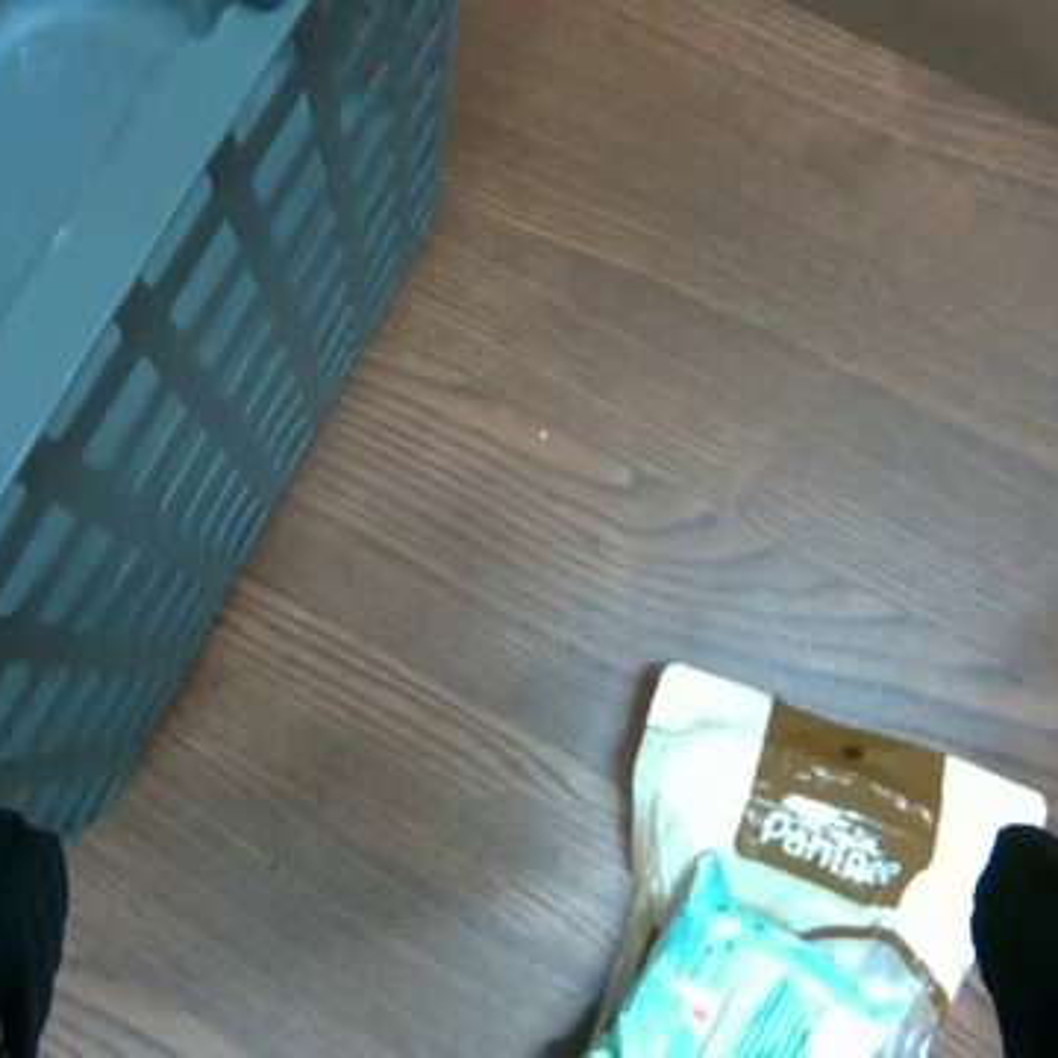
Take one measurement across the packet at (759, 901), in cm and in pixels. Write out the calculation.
Actual size ≈ 12.6 cm
Opposite edges: (633, 859), (965, 969)
Apparent size = √((965 - 633)² + (969 - 859)²) = 350 px
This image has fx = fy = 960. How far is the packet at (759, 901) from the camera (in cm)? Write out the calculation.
Distance from the camera = focal length · actual size / apparent size = 960 · 12.6 / 350 = 34.6 cm
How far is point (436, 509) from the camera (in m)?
0.419
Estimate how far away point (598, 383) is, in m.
0.433
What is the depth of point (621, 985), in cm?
36.3
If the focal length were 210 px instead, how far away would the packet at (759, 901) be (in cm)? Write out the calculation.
Distance from the camera = focal length · actual size / apparent size = 210 · 12.6 / 350 = 7.6 cm
